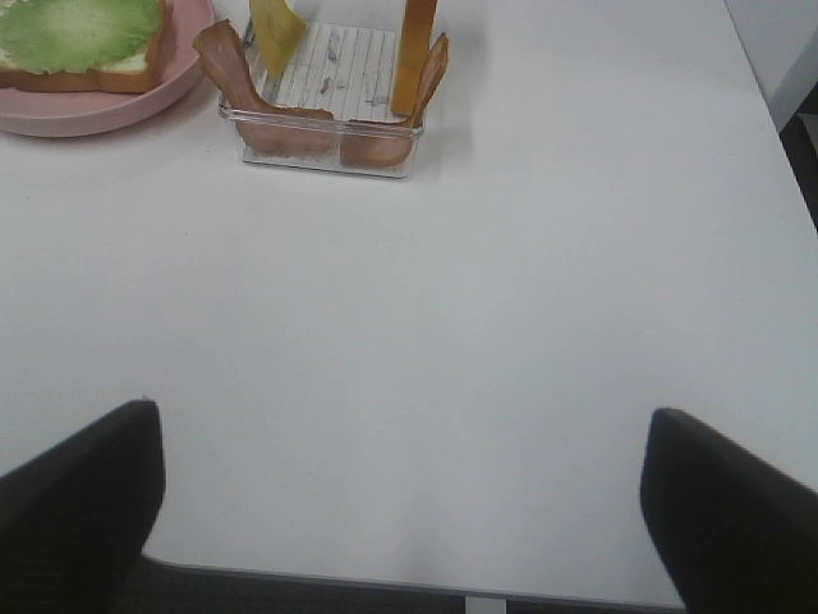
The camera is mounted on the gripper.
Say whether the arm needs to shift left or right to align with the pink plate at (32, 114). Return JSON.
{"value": "left"}
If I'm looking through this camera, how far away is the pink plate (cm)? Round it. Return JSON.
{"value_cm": 45}
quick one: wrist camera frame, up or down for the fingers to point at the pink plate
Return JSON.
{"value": "up"}
